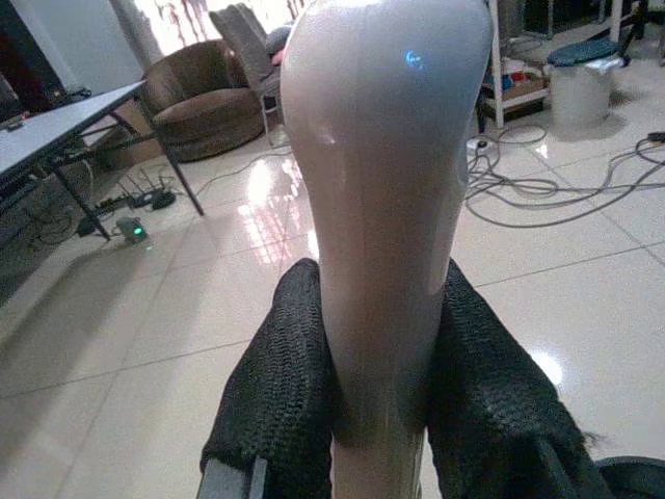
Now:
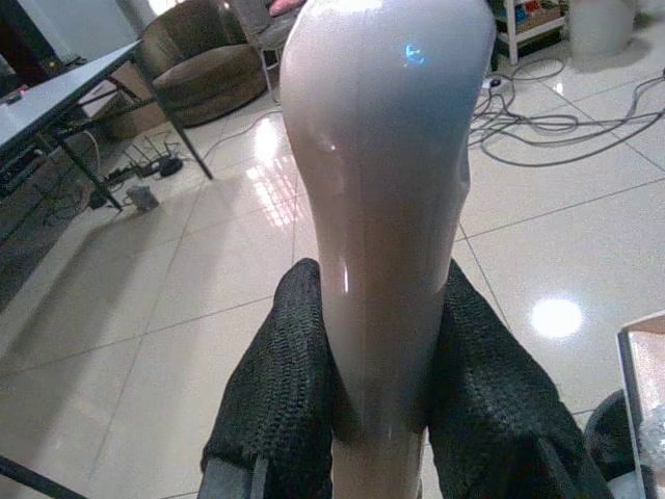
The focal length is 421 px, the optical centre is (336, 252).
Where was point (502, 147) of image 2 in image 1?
[486, 206]
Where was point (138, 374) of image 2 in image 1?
[110, 412]
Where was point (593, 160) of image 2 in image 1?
[572, 225]
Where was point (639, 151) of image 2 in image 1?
[613, 220]
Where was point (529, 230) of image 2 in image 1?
[509, 288]
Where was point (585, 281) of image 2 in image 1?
[562, 343]
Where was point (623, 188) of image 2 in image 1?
[599, 254]
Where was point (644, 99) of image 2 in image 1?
[618, 171]
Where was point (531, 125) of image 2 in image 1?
[514, 187]
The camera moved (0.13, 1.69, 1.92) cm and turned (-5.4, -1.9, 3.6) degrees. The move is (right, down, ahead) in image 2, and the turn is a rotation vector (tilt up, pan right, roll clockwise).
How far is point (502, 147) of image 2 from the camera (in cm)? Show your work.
Same point in image 1: (486, 206)
Lens distortion: small
With the camera's turn undone = (486, 206) rotated by (5.4, 1.9, -3.6) degrees = (500, 154)
Parallax in y = 154 - 147 = 7 px, too small to triangulate
Estimated depth ~ 121.2 cm
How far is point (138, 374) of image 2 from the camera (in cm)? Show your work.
Same point in image 1: (110, 412)
Lens distortion: small
With the camera's turn undone = (110, 412) rotated by (5.4, 1.9, -3.6) degrees = (143, 378)
Parallax in x = 143 - 138 = 5 px, too small to triangulate
Estimated depth ~ 105.9 cm
